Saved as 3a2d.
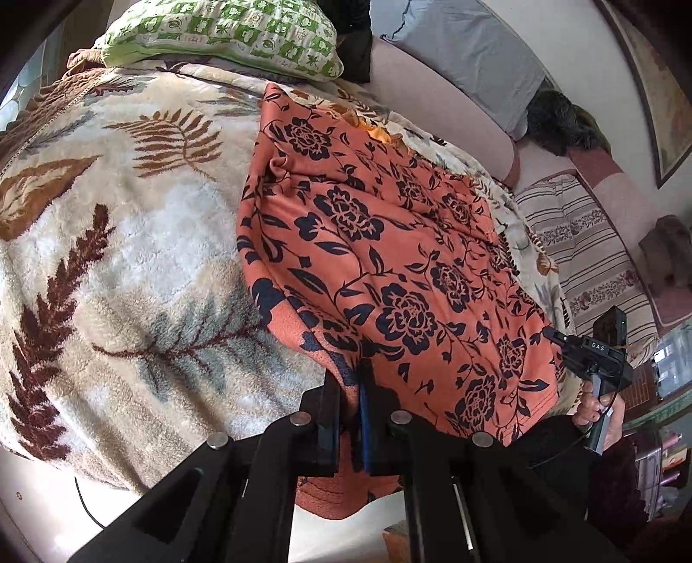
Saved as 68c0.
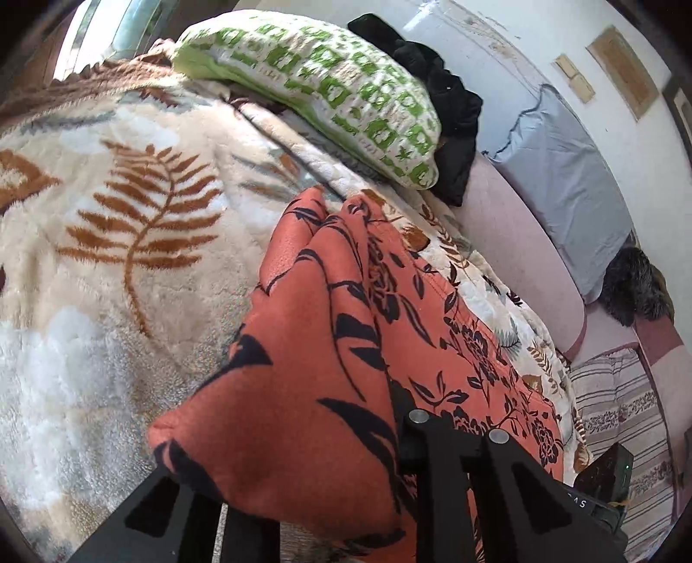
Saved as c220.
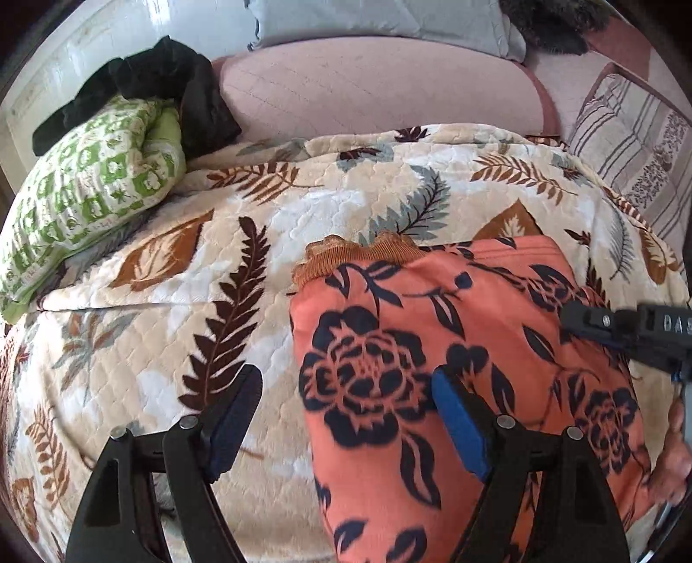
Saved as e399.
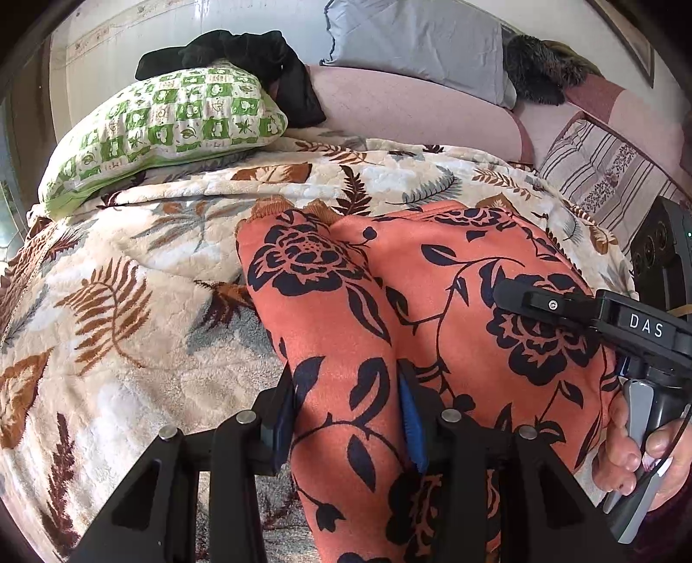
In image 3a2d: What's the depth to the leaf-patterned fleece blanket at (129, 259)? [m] 0.136 metres
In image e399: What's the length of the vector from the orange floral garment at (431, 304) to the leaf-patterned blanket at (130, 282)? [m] 0.275 metres
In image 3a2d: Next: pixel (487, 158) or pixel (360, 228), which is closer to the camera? Pixel (360, 228)
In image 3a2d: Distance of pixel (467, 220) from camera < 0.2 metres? No
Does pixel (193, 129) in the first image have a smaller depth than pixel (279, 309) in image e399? No
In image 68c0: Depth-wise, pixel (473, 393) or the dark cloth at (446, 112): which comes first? Pixel (473, 393)
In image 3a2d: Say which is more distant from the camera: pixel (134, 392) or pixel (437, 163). Pixel (437, 163)
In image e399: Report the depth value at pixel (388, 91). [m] 0.477 metres
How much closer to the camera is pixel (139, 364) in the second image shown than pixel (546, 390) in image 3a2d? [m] 0.194 metres
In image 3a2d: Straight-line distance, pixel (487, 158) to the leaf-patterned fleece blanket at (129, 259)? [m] 0.944 metres
